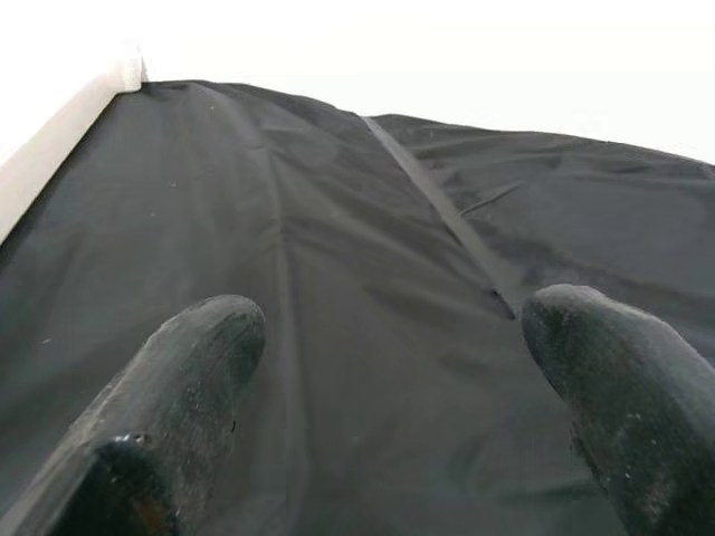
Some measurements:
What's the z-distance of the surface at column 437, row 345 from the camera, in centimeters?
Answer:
19.2 centimeters.
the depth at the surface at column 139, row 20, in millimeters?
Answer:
440 millimeters.
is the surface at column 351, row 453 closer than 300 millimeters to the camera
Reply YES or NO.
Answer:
YES.
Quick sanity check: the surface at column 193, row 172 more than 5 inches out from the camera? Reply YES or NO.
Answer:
YES.
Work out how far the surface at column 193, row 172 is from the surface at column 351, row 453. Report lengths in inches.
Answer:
9.0 inches.
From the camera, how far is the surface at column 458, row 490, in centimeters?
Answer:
13.9 centimeters.
